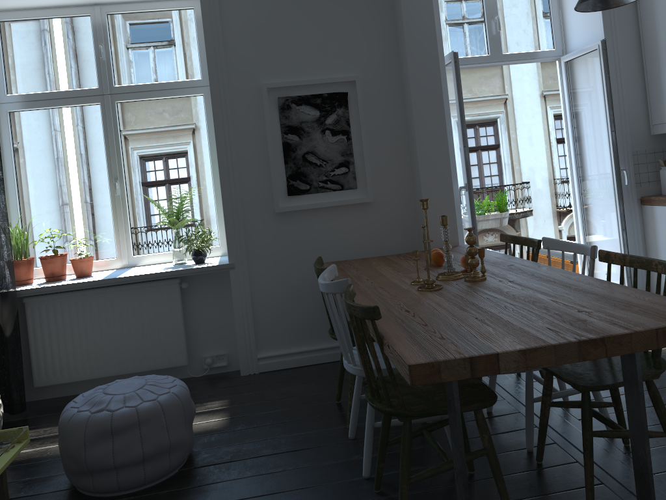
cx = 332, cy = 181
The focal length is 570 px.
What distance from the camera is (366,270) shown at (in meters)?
3.30

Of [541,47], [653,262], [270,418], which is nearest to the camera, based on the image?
[653,262]

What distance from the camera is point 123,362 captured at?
3834mm

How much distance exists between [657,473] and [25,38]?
4.60m

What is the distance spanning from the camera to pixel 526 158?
508 inches

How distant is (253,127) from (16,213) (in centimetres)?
188

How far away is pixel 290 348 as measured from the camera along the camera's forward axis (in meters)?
3.96

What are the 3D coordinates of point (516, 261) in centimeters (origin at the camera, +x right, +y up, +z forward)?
(97, -42, 305)

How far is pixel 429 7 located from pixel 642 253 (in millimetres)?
2421

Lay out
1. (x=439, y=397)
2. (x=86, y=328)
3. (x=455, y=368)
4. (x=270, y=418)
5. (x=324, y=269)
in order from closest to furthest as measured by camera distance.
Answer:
(x=455, y=368)
(x=439, y=397)
(x=324, y=269)
(x=270, y=418)
(x=86, y=328)

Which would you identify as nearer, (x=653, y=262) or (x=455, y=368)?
(x=455, y=368)

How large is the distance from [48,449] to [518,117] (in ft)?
38.5

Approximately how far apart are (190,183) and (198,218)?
0.27 metres

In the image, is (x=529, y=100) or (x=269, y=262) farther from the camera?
(x=529, y=100)

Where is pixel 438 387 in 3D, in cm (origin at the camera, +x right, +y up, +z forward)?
(39, -76, 213)

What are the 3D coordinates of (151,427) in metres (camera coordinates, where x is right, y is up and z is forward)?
(-0.80, -1.07, 2.51)

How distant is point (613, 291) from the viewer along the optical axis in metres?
2.16

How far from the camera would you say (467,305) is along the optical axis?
2.22 metres

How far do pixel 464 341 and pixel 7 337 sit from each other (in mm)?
3053

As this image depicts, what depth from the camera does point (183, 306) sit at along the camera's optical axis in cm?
398

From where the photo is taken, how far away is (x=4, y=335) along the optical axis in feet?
11.7

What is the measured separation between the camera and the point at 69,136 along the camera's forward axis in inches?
167

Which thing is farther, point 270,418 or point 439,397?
point 270,418
